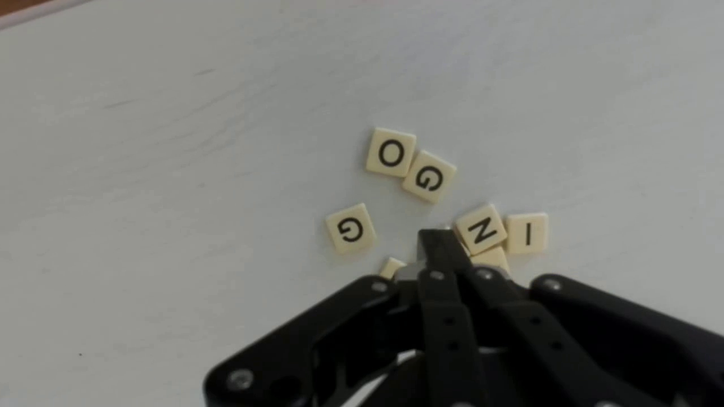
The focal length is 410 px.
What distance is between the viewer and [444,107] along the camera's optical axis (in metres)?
0.179

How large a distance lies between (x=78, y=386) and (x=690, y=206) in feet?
1.011

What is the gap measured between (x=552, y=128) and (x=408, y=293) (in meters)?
0.109

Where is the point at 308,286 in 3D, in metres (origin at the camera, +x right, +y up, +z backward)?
(-0.027, -0.038, -0.196)

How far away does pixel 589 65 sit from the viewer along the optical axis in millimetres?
178

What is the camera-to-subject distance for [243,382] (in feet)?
0.277

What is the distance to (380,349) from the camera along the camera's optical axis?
12.4 centimetres

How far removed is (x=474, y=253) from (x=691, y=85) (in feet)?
0.394

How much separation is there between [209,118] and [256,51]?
3.4 centimetres

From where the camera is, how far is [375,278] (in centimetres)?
12.2

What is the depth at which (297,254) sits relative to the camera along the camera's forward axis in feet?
0.629

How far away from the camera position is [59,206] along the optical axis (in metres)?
0.178

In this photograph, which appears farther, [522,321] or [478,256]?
[478,256]

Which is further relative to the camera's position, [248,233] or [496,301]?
[248,233]

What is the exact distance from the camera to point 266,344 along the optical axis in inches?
3.79

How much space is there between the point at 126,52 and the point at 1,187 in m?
0.079

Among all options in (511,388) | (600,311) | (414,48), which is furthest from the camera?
(414,48)

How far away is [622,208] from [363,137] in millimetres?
128

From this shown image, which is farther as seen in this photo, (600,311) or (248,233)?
(248,233)

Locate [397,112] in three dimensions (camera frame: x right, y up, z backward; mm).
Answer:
(14, 40, -178)

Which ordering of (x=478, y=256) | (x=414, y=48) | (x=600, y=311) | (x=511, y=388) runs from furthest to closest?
1. (x=478, y=256)
2. (x=414, y=48)
3. (x=600, y=311)
4. (x=511, y=388)

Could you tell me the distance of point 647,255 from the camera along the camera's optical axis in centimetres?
20.4

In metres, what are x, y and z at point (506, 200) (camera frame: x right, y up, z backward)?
(0.066, 0.002, -0.192)
